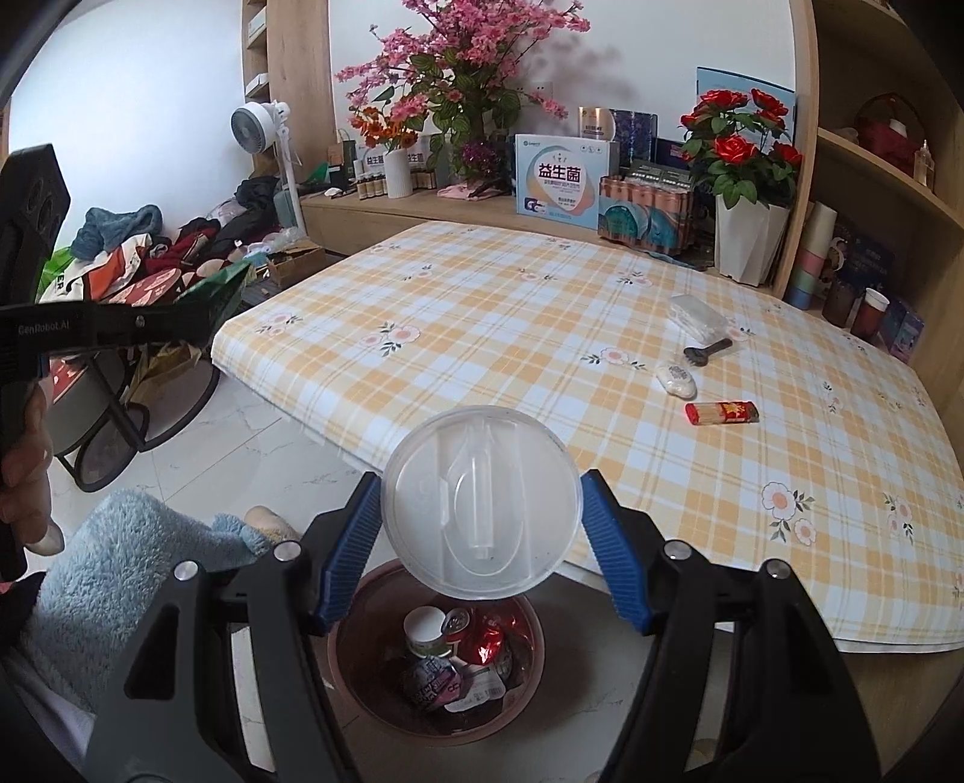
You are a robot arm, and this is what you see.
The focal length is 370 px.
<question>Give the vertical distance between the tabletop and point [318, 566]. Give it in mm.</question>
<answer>approx. 152 millimetres</answer>
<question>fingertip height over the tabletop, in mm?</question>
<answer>approx. 116 millimetres</answer>
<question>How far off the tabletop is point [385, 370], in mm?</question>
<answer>approx. 0 millimetres</answer>
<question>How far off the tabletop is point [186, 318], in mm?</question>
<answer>approx. 168 millimetres</answer>
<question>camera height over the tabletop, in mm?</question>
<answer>approx. 228 millimetres</answer>
